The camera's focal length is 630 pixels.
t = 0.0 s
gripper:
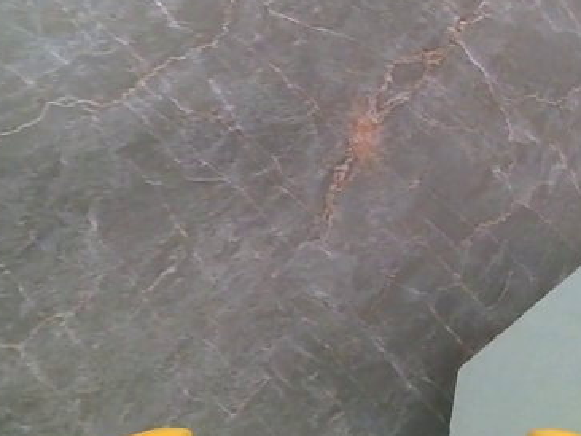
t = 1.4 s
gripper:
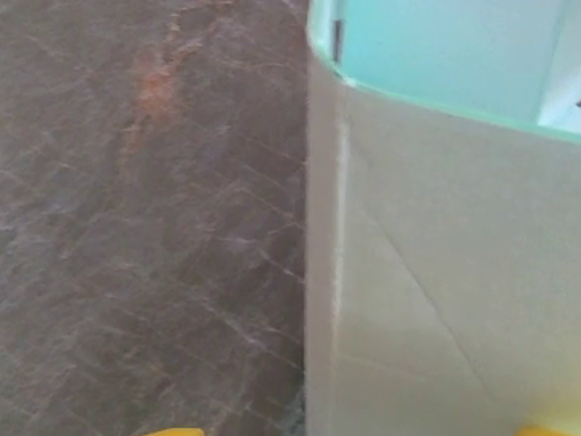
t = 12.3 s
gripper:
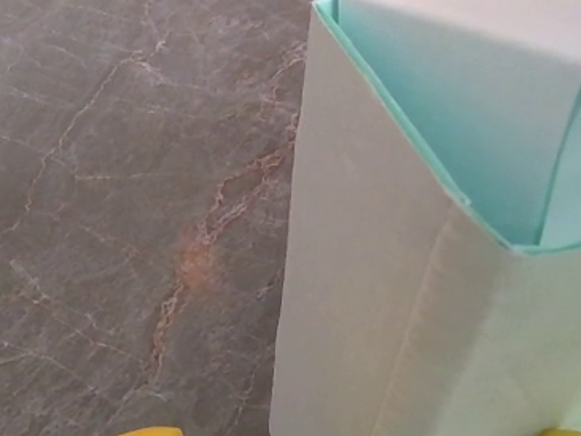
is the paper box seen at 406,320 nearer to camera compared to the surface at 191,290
Yes
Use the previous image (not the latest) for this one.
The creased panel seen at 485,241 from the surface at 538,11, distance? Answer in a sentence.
They're about 1.2 in apart.
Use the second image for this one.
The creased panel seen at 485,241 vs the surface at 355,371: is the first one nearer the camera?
Yes
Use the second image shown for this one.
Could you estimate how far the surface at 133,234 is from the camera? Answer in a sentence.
The depth is 6.1 in.
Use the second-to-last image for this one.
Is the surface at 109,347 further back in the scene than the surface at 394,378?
Yes
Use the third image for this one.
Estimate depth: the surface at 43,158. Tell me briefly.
About 7.7 in.
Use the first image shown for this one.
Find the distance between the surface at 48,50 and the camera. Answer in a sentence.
The surface at 48,50 sits about 6.0 in away.
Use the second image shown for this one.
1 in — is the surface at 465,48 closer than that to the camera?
No
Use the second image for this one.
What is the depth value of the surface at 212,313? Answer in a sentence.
It's roughly 6.1 in from the lens.
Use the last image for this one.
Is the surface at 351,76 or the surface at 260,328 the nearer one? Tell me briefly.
Should be the surface at 351,76.
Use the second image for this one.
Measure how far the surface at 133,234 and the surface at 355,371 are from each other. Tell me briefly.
Best guess: 3.0 in.
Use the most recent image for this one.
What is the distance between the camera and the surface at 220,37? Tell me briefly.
9.5 in, roughly.
